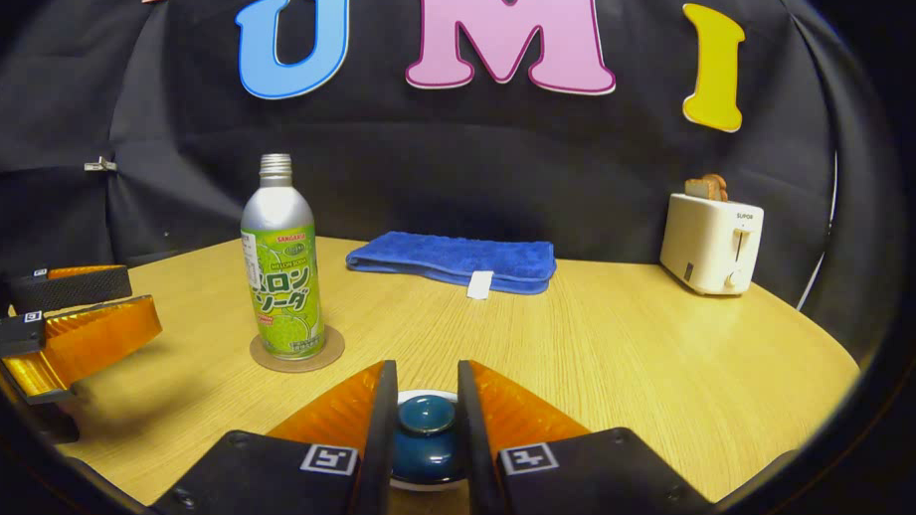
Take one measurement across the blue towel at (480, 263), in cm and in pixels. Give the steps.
Real size ≈ 36.9 cm
Edges: (348, 255), (555, 269)
Size in pixels = √((555 − 348)² + (269 − 255)²) = 207 px
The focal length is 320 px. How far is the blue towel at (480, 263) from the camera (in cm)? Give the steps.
Distance = focal length × real size ÷ size in pixels = 320 × 36.9 ÷ 207 = 57.0 cm
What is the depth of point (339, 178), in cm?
66.8
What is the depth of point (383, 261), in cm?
56.9
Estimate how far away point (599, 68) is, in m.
0.437
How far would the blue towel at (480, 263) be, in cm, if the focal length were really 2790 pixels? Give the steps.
Distance = focal length × real size ÷ size in pixels = 2790 × 36.9 ÷ 207 = 497.3 cm
